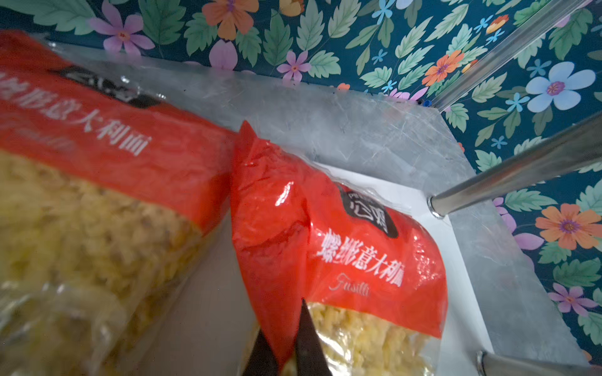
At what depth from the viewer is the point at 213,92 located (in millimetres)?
287

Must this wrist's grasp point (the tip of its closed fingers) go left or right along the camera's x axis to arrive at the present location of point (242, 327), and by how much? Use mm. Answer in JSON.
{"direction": "left", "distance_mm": 29}

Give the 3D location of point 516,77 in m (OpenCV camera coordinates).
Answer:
(0.518, -0.241, 0.476)

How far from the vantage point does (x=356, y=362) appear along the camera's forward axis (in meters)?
0.11

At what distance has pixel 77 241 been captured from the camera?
0.09 meters

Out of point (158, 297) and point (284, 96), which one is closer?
point (158, 297)

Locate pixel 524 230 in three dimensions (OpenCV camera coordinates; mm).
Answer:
(554, 87, 491)

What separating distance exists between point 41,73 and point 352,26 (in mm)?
380

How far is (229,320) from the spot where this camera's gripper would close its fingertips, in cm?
6.3

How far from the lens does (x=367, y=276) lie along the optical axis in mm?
114

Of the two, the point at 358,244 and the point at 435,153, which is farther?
the point at 435,153

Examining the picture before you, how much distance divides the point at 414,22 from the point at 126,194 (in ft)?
1.59

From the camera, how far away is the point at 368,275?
11.4 centimetres

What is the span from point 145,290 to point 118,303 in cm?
1.1

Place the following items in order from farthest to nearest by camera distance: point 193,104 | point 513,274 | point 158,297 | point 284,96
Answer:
point 513,274 > point 284,96 > point 193,104 > point 158,297

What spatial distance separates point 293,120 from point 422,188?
0.27 m

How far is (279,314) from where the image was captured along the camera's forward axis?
0.07m

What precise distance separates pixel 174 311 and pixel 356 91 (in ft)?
1.63

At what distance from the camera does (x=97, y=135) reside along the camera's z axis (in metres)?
0.10

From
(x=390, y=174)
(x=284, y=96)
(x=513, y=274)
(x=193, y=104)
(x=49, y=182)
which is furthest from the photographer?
(x=513, y=274)

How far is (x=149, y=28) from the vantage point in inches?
10.34

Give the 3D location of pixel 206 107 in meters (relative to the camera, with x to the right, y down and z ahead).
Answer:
(-0.107, -0.101, 0.273)

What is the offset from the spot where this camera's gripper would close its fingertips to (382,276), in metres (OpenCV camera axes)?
(0.053, -0.006, 0.023)

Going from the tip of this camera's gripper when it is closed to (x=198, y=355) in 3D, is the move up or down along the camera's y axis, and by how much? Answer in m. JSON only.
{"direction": "down", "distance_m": 0.040}

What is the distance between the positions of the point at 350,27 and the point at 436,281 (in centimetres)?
36.7

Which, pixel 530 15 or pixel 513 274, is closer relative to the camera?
pixel 513 274

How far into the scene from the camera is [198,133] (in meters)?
0.13
